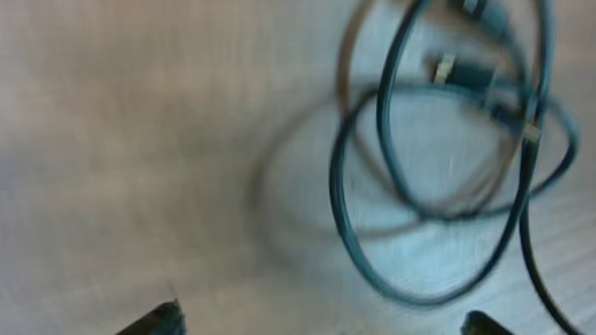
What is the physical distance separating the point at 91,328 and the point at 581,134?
0.311 metres

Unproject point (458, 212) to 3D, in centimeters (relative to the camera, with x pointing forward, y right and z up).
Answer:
(25.2, 9.6, -2.7)

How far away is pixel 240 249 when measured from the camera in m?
0.194

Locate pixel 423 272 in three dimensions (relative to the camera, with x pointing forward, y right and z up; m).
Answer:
(0.255, 0.076, -0.063)

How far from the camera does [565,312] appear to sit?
0.359 meters

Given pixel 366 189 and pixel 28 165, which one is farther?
pixel 366 189

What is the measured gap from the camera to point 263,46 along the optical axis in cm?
17.0

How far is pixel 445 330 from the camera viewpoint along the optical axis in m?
0.284

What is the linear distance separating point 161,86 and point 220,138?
3.0 cm

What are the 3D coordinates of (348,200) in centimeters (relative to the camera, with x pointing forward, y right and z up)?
(21.2, 2.5, -1.6)

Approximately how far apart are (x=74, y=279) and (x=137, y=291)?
0.024 metres

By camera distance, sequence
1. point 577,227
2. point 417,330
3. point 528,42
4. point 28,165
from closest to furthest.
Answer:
point 28,165, point 528,42, point 417,330, point 577,227

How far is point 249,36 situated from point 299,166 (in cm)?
5.9

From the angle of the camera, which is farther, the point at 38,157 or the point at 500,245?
the point at 500,245

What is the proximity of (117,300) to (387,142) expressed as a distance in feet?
0.445

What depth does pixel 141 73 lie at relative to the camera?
0.155 meters

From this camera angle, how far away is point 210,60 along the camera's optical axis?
6.44 inches

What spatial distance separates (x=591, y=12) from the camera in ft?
0.821

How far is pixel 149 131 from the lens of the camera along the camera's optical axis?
162 millimetres

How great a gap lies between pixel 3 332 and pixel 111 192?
6.3 centimetres

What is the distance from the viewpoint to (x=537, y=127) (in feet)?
0.857

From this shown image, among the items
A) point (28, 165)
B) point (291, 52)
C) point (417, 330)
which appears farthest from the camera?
point (417, 330)

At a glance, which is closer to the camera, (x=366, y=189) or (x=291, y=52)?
(x=291, y=52)
